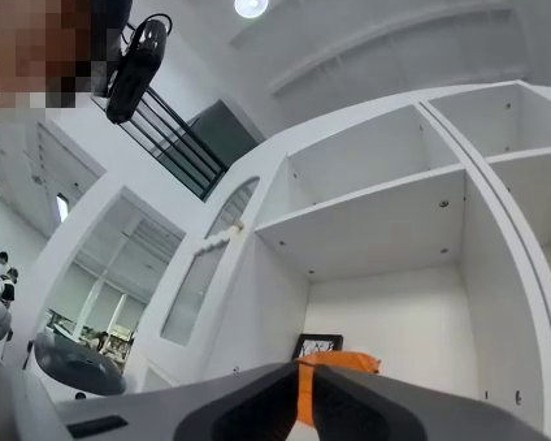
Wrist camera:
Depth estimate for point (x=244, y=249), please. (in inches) 14.6 inches
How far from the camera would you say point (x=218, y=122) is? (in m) 3.634 meters
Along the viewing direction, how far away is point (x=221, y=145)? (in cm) 379.4 centimeters
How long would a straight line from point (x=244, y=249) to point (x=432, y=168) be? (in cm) 46.3 centimeters
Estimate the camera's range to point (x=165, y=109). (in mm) 2472 millimeters
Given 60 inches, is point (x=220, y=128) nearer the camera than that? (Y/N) N
